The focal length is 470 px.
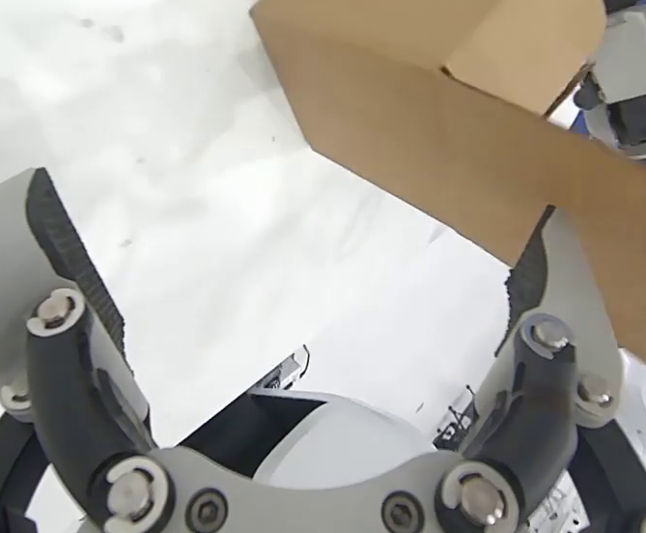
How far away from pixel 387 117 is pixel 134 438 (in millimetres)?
117

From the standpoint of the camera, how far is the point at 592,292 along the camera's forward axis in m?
0.102

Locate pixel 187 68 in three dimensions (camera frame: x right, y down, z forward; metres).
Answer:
(-0.046, -0.067, 0.147)

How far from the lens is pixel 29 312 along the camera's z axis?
0.263 ft

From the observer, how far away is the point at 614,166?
0.103m

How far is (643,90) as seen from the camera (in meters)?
0.197

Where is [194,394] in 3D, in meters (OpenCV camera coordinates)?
(-0.072, 0.071, 0.267)

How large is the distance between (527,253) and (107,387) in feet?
0.313

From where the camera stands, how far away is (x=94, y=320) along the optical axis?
3.22 inches

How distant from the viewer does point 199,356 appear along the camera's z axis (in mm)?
250

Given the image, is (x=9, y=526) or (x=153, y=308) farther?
(x=153, y=308)

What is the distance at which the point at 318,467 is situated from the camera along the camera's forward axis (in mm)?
468

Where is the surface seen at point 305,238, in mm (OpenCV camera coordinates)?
(-10, -16, 264)

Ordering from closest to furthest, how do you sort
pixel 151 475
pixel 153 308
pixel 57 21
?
1. pixel 151 475
2. pixel 57 21
3. pixel 153 308

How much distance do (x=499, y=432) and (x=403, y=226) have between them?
29.1cm

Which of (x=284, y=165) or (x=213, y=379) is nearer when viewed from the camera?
(x=284, y=165)

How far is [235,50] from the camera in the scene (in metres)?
0.157

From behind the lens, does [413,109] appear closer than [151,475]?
No

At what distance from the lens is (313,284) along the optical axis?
303mm

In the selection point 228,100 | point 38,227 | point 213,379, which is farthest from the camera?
point 213,379

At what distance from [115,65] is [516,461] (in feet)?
0.454

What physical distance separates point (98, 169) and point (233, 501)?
11.9cm

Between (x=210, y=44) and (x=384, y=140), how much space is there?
70 mm
